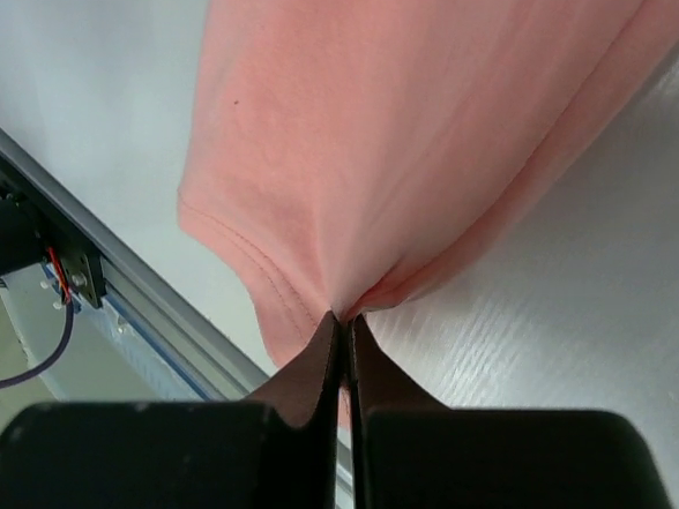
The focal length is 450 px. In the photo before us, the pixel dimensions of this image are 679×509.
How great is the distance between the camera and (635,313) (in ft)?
0.388

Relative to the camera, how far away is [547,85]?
10.6 cm

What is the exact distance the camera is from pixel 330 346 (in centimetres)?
10.7

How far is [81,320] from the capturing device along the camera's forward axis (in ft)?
1.597

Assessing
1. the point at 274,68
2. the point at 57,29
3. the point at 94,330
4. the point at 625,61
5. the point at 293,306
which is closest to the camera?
the point at 625,61

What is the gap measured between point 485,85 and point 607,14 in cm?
3.0

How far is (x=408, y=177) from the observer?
138 millimetres

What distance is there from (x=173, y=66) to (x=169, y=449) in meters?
0.215

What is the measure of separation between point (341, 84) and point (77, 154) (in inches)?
10.10

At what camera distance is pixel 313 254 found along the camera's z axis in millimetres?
176

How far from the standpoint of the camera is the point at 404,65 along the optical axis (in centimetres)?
12.6

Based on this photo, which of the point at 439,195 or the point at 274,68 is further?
the point at 274,68

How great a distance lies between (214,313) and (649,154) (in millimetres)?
243

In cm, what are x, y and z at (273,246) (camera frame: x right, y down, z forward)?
(-2.7, -0.4, 18.8)

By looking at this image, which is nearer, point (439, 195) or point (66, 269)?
point (439, 195)

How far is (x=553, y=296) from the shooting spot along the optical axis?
0.132 m

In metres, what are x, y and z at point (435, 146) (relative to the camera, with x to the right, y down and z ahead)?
(0.028, -0.031, 0.129)

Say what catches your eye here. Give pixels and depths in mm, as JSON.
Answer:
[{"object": "cloth", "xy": [370, 133], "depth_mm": 143}]
